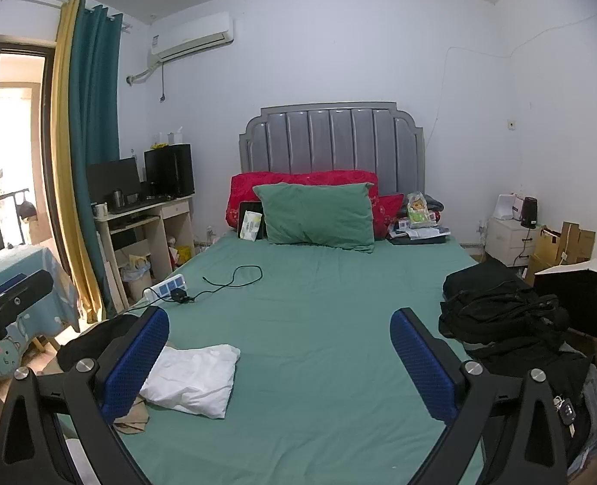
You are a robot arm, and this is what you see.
Which is further into the scene, the surface at x=295, y=148 or the green bed at x=325, y=337?
The surface at x=295, y=148.
In this picture, how far from the camera is the surface at x=184, y=232 in feet?
Approximately 7.1 feet.
Note to self: check how much farther the surface at x=240, y=238 is from the camera than the white cloth at x=191, y=375. Give it in feet.
Approximately 3.7 feet.
Who's farther from the camera here, the surface at x=180, y=441 or the surface at x=297, y=295?
The surface at x=297, y=295.
Please verify whether the lens is less than 4 feet from the surface at x=216, y=185. Write 1 for yes and 0 for no.
0
Please compute the straight-line distance between the white cloth at x=191, y=375 and the surface at x=297, y=295. Give it in feet.
Approximately 1.7 feet.
